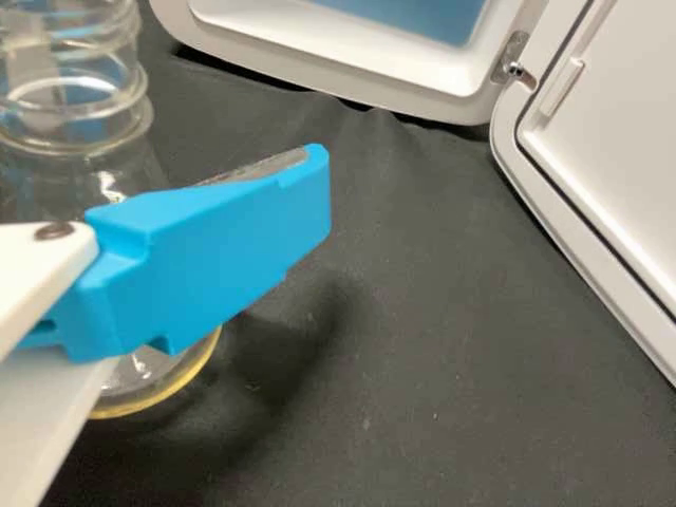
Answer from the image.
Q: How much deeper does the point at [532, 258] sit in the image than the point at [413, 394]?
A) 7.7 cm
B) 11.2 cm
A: A
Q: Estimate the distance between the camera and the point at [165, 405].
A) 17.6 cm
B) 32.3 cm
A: A
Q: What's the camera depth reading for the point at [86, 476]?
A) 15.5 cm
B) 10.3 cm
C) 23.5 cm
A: A
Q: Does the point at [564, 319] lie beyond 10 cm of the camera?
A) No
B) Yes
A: B
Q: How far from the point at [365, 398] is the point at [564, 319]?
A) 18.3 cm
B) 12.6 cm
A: B
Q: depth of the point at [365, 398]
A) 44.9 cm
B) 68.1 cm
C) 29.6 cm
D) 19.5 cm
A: D
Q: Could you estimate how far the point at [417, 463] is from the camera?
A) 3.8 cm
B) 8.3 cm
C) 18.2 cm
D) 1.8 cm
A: C
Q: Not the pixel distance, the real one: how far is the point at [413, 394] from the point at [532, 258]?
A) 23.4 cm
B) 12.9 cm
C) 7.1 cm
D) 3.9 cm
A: B
